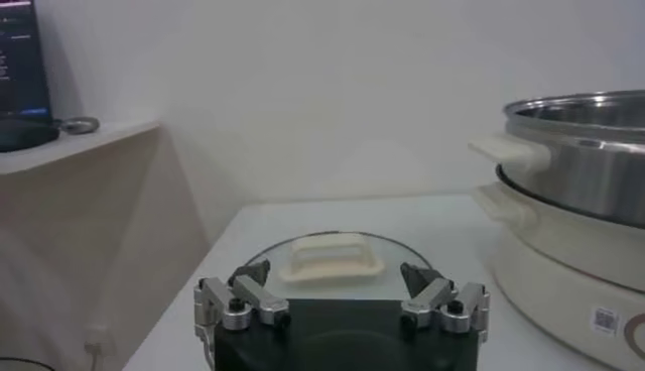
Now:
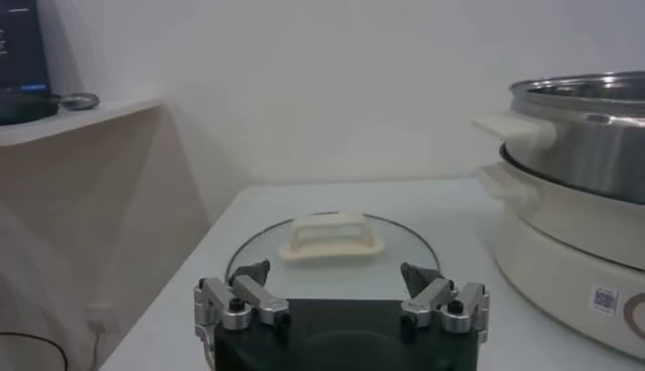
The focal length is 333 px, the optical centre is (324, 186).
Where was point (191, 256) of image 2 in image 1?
[192, 279]
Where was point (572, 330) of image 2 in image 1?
[575, 350]
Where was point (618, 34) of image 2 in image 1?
[606, 52]
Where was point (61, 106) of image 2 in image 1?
[62, 130]
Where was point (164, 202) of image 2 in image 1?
[163, 221]
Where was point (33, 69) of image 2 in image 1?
[34, 94]
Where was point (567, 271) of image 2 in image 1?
[567, 292]
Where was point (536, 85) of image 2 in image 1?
[529, 105]
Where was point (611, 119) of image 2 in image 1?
[602, 144]
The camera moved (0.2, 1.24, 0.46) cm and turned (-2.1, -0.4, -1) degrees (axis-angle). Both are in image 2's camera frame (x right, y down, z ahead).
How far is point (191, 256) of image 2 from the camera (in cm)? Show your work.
In image 1: (192, 279)
Lens distortion: small
Without the rotation = (192, 279) rotated by (2.1, 0.4, 1) degrees = (194, 263)
Shift in y = 263 - 256 = 7 px, too small to triangulate
Depth ≈ 49.8 cm
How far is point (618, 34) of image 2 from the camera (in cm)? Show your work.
In image 1: (606, 52)
Lens distortion: small
Without the rotation = (606, 52) rotated by (2.1, 0.4, 1) degrees = (617, 42)
Shift in y = 42 - 34 = 8 px, too small to triangulate
Depth ≈ 59.3 cm
